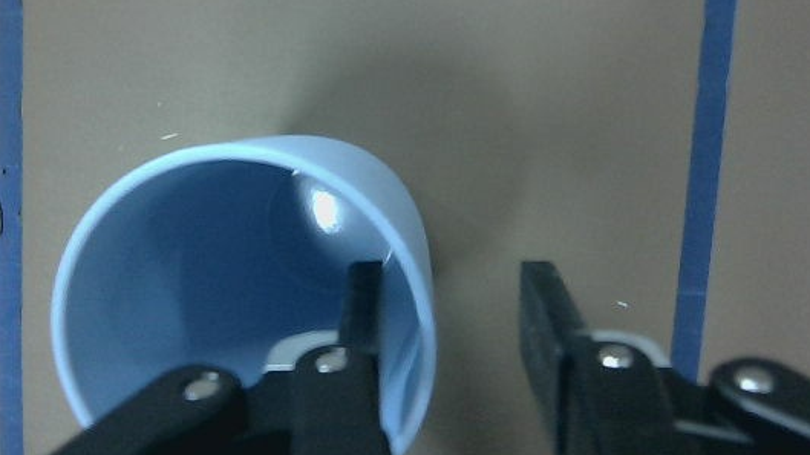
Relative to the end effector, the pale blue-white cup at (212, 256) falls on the left.
